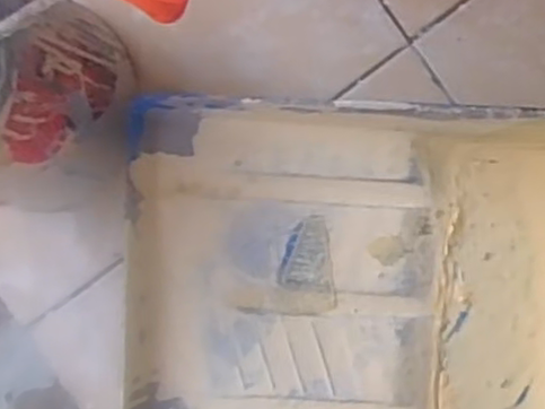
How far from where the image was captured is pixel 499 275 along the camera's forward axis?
1.786 feet

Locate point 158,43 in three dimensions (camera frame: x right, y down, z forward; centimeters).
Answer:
(-8.8, -13.0, 65.2)

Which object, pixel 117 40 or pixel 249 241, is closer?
pixel 249 241

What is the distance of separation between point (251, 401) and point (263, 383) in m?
0.02

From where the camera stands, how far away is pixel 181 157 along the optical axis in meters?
0.58

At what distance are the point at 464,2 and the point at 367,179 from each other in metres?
0.16

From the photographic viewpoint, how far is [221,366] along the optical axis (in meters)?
0.57

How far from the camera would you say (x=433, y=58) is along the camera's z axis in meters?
0.58

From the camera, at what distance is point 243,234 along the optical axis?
0.56 metres

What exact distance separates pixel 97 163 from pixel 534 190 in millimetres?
333

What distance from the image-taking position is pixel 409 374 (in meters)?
0.55

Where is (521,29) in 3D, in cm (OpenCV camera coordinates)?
(19.3, -13.4, 56.0)

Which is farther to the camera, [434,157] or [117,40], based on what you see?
[117,40]

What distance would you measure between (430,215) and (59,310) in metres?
0.32

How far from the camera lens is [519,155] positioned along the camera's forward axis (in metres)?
0.54

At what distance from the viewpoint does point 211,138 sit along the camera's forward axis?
57.7 centimetres

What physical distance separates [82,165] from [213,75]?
12.8 centimetres

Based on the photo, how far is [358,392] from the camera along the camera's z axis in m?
0.55

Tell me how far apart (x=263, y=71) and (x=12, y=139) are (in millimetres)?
201

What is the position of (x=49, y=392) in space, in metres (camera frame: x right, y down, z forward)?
(-0.202, 0.176, 0.713)
